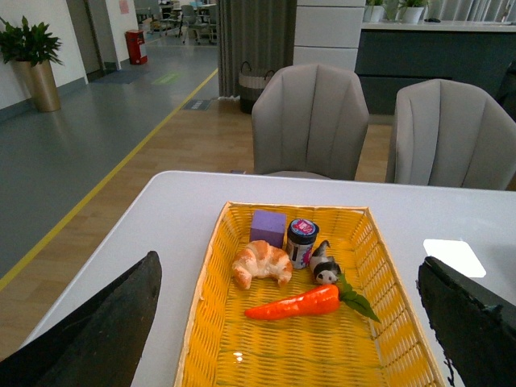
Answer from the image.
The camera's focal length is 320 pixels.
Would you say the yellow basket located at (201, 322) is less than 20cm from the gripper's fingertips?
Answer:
no
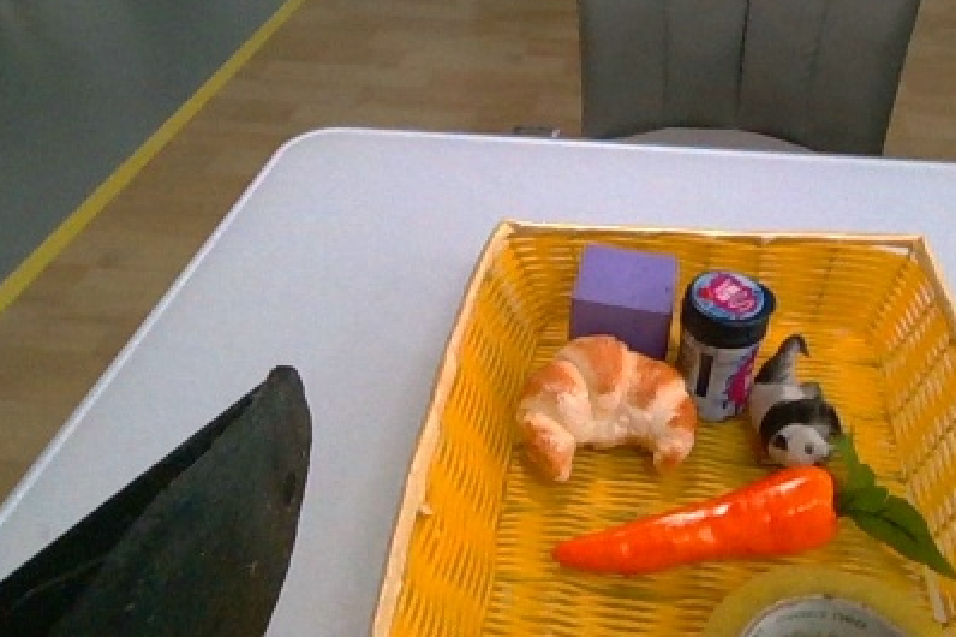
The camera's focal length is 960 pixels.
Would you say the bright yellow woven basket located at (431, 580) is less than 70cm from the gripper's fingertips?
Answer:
yes
